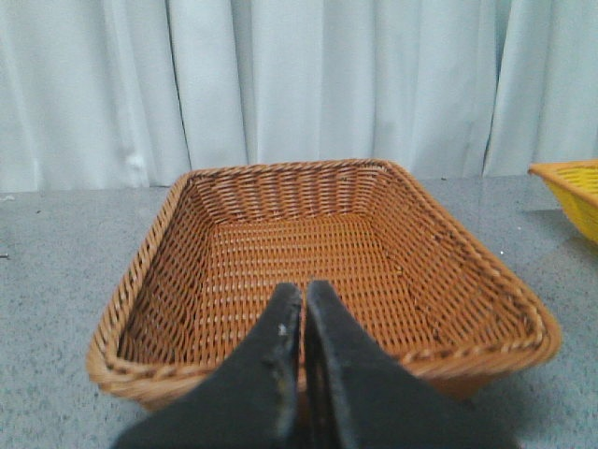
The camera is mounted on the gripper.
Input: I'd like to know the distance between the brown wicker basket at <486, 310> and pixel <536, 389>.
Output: Close to 5.9 cm.
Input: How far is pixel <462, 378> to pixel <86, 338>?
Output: Looks like 26.7 cm.
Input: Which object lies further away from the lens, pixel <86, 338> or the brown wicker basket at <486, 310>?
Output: Probably pixel <86, 338>.
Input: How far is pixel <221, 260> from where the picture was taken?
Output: Estimated at 42.7 cm.
